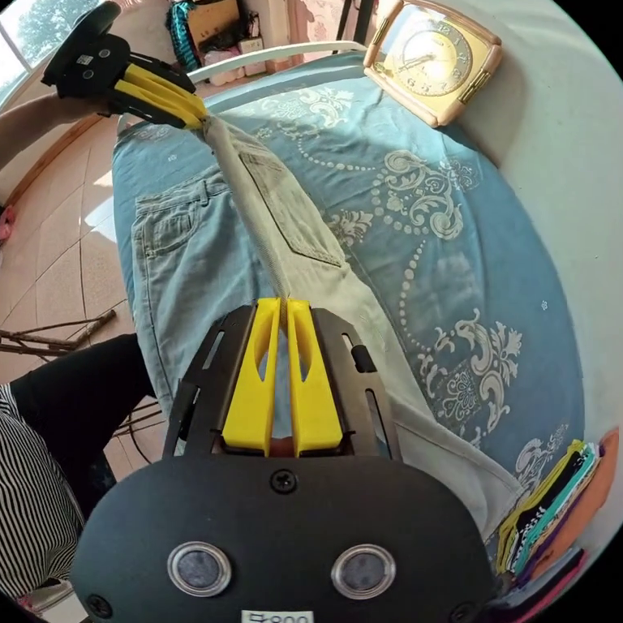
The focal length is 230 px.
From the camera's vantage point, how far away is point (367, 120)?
562mm

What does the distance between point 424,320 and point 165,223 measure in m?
0.629

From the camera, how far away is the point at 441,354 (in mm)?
456

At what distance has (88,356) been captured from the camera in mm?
353

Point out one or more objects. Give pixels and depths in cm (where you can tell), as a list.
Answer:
- clock [434, 61]
- bed [460, 268]: 48.9 cm

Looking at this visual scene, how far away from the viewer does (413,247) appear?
494 mm

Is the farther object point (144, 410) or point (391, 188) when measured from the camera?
point (144, 410)

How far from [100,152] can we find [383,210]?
2.800 meters

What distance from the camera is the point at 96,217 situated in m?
1.193

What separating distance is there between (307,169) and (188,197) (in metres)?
0.306

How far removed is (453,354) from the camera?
1.503ft

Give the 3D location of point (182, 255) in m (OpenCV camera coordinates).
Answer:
(-0.282, -0.124, 0.440)

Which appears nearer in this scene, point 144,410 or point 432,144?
point 432,144

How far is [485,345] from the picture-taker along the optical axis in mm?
460

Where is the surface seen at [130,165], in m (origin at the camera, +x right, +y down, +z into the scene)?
(-0.575, -0.480, 0.497)

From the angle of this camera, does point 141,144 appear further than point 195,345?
Yes

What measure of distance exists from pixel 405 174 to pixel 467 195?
0.197 m

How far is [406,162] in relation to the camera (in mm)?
536
